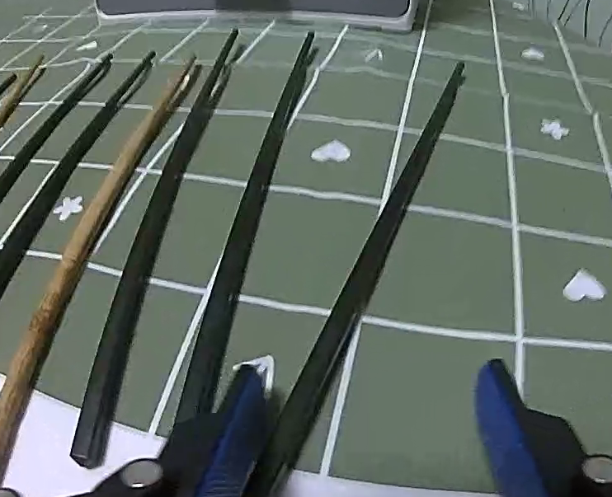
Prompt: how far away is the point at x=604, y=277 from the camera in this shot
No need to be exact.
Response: 15 cm

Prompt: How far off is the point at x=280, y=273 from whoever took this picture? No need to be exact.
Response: 16 cm

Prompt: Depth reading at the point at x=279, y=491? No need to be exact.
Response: 11 cm

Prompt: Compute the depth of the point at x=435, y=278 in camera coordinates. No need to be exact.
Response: 16 cm

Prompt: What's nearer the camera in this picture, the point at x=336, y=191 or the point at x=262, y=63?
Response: The point at x=336, y=191

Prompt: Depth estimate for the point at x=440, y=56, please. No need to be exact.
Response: 27 cm

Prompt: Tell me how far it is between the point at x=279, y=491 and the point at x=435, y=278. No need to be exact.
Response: 8 cm

